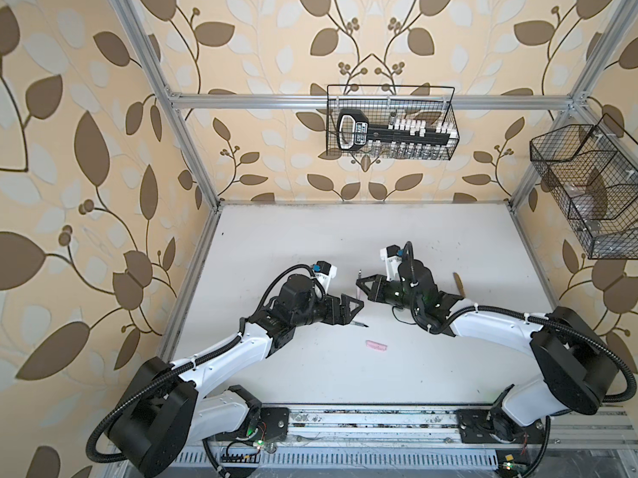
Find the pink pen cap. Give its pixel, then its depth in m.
(372, 344), 0.876 m
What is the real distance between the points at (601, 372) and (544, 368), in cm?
7.6
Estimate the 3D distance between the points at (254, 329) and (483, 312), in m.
0.430
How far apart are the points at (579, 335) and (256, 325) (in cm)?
52.4
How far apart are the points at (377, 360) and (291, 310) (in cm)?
34.7
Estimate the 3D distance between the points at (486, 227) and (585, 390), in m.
0.768
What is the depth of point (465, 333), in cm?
62.0
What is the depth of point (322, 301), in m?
0.720
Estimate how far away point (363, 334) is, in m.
0.909
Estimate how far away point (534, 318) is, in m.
0.506
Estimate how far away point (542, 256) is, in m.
1.102
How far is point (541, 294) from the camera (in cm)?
98.4
